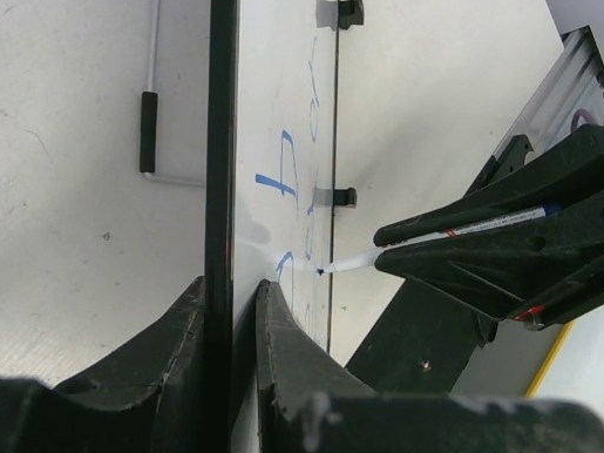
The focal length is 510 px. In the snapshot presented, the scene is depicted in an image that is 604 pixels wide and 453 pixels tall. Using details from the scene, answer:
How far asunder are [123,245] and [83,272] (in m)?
0.03

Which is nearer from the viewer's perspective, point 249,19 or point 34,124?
point 249,19

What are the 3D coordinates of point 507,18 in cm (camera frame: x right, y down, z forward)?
(22.7, -23.1, 58.9)

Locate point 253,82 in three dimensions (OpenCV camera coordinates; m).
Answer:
(-0.013, -0.037, 0.131)

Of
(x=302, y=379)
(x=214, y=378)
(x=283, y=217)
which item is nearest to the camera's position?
(x=302, y=379)

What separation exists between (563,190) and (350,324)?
0.23m

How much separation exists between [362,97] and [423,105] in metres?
0.08

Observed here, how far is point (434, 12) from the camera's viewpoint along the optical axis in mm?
512

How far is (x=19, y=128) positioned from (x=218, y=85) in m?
0.22

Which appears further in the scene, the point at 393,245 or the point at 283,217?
the point at 393,245

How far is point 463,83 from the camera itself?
21.31 inches

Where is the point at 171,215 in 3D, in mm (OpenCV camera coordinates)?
(-89, -8, 339)

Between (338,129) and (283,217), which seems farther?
(338,129)

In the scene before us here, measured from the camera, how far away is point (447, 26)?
0.52m

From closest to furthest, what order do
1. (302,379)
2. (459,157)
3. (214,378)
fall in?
(302,379) < (214,378) < (459,157)

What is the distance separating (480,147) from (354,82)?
0.613 feet

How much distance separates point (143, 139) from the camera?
326 millimetres

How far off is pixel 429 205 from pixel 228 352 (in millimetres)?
424

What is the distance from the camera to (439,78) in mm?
516

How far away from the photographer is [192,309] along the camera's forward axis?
4.51 inches

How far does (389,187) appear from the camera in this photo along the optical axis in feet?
1.55

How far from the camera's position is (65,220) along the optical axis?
29.6cm

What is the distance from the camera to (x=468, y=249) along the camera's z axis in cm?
26.8
